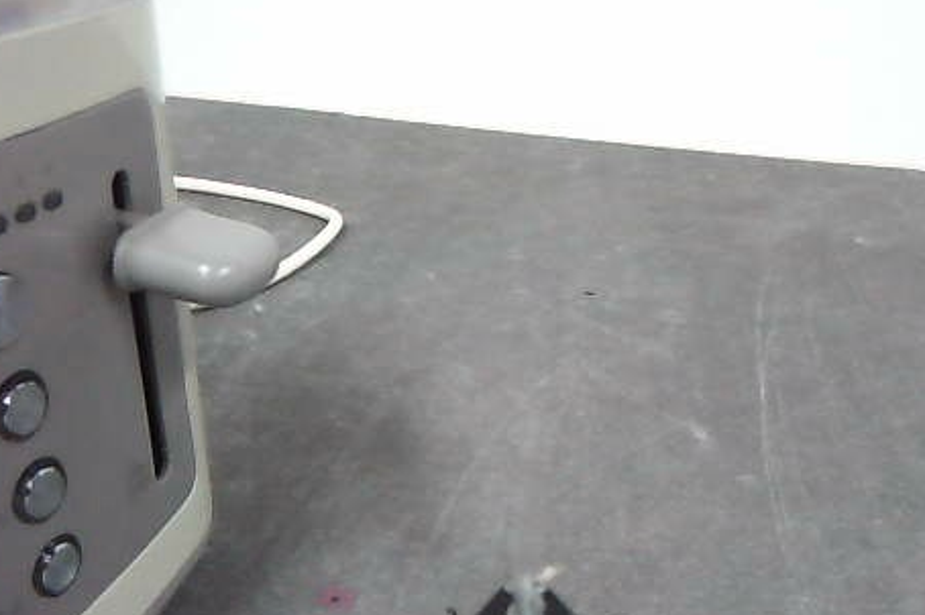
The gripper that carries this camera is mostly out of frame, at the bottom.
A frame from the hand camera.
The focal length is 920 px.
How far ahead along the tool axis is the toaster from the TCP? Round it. 0.06 metres.
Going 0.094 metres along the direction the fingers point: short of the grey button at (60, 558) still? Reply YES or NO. NO.
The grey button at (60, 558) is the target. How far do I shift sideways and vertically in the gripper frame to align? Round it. Left: 0.10 metres, down: 0.03 metres.
